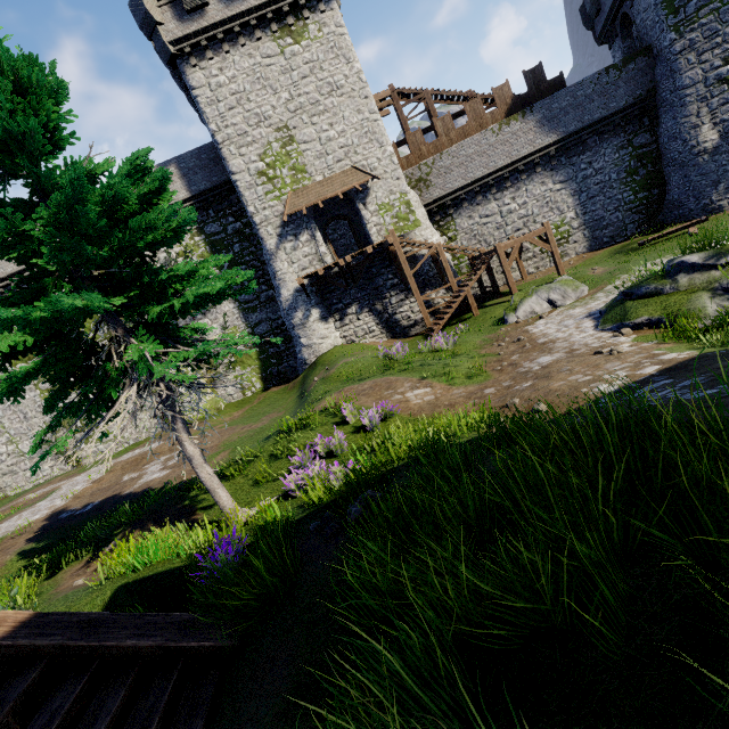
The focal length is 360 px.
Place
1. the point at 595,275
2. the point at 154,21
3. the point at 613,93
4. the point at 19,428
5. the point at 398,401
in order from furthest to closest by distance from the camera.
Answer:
1. the point at 19,428
2. the point at 613,93
3. the point at 154,21
4. the point at 595,275
5. the point at 398,401

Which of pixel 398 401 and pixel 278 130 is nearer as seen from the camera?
pixel 398 401

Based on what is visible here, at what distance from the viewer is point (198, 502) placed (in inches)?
384

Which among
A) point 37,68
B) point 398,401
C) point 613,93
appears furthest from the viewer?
point 613,93

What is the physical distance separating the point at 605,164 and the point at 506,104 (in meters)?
7.50

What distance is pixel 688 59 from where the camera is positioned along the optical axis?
19750mm

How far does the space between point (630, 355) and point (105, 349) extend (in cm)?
1108

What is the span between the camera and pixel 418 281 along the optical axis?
23562mm

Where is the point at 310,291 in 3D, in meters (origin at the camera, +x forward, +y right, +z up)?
(23.36, -3.47, 4.71)

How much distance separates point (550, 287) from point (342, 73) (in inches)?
694

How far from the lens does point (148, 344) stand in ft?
22.2

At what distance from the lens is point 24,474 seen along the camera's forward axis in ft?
85.6

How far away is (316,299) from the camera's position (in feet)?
77.2

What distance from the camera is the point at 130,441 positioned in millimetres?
26469

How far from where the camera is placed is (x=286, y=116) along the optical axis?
2169 cm

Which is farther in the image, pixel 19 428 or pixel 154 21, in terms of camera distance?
pixel 19 428

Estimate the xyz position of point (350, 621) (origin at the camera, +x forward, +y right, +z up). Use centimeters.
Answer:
(284, -11, -200)

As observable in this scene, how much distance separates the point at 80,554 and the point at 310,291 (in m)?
17.6

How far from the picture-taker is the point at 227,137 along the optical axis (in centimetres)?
2153

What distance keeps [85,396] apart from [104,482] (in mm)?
15432

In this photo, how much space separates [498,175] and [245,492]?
2476 cm

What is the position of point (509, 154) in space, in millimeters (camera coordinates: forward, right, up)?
(23734, 9457, 13684)

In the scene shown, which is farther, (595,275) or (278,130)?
(278,130)
